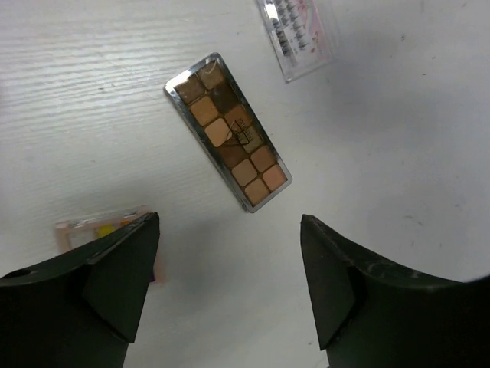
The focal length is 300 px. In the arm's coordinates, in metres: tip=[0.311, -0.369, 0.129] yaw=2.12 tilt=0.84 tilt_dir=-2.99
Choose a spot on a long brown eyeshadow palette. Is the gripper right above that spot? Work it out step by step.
Long brown eyeshadow palette: at (204, 92)
Where the gripper would land: (180, 191)
Gap right in the image ~ 0.020 m
Gap up in the image ~ 0.080 m
Image right, in the arm's axes = (cos(yaw), sin(yaw)) = (cos(2.12), sin(2.12)) = (-0.522, 0.853)
Image up, in the arm's axes = (-sin(yaw), cos(yaw)) = (-0.853, -0.522)
Move = gap right * image right + gap up * image up = 0.020 * (-0.522, 0.853) + 0.080 * (-0.853, -0.522) = (-0.079, -0.025) m
Target = tip + move = (0.311, -0.369) + (-0.079, -0.025) = (0.232, -0.394) m
Length of the move = sqrt((-0.079)**2 + (-0.025)**2) = 0.083 m
Lined up (within 0.02 m)? 0.083 >= 0.02, so no
